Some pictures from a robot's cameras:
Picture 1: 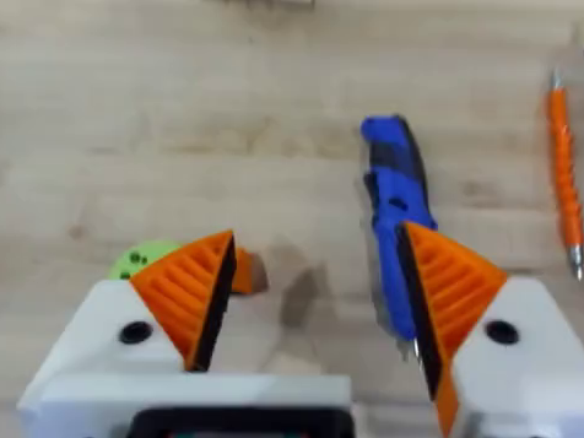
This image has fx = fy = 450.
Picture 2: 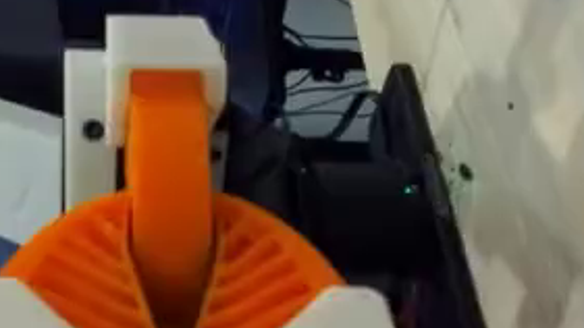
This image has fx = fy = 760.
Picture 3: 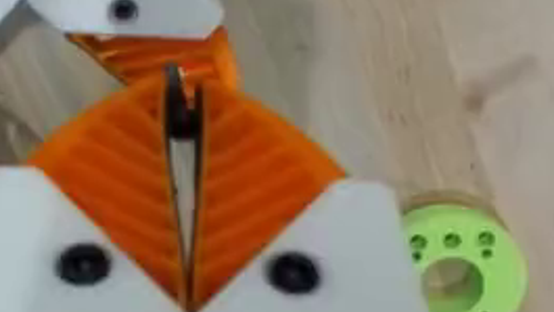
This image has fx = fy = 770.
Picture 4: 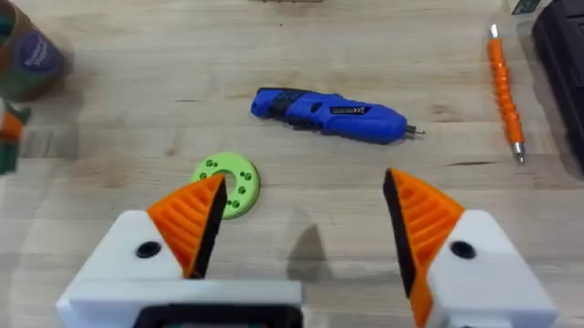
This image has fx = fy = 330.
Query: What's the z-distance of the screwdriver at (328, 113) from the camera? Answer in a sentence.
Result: The estimated depth of the screwdriver at (328, 113) from the camera is 16.7 inches.
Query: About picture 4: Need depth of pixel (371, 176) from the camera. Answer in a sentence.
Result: The estimated depth of pixel (371, 176) from the camera is 17.0 inches.
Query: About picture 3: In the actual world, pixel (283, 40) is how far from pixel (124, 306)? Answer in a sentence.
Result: The Euclidean distance from pixel (283, 40) to pixel (124, 306) measures 12.1 inches.
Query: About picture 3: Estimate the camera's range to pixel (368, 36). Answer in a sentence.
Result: From the lens, pixel (368, 36) is about 16.9 inches away.
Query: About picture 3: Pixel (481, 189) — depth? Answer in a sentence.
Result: Pixel (481, 189) lies at roughly 18.5 inches from the camera.
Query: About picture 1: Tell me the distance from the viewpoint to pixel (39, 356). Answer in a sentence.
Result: The distance from the camera to pixel (39, 356) is 16.2 inches.
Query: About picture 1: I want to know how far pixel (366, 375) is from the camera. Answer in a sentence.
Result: Seen from the camera, pixel (366, 375) lies at a depth of 15.3 inches.
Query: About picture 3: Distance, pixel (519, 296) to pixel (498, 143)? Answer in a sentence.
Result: The actual distance between pixel (519, 296) and pixel (498, 143) is close to 3.5 inches.
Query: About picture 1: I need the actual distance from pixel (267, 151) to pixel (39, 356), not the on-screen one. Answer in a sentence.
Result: In the real scene, pixel (267, 151) and pixel (39, 356) are separated by 11.0 inches, point to point.
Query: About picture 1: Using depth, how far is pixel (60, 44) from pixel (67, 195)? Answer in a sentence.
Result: The distance from pixel (60, 44) to pixel (67, 195) is 6.9 inches.
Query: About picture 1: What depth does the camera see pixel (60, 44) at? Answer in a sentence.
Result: From the lens, pixel (60, 44) is about 19.3 inches away.
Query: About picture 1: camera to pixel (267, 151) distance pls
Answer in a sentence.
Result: The camera depth at pixel (267, 151) is 17.4 inches.
